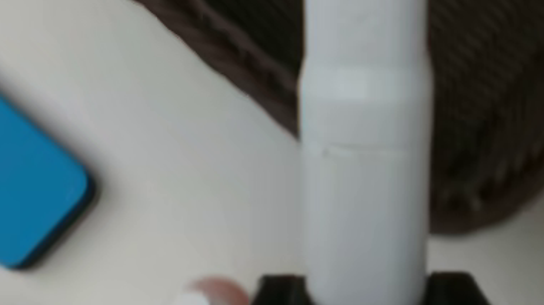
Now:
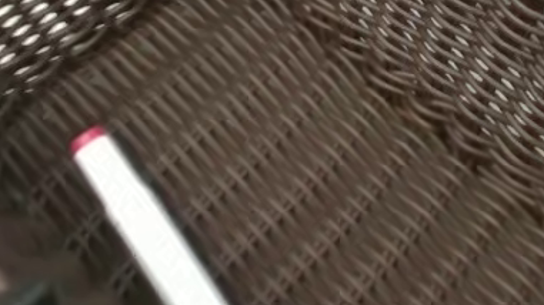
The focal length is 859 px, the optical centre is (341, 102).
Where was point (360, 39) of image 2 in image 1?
out of view
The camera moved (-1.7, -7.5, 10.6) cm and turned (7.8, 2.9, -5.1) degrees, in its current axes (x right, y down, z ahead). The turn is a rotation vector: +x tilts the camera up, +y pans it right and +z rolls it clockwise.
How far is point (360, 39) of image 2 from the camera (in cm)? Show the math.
In image 1: out of view, so can't triangulate
Depth by eye ≈ 36.9 cm
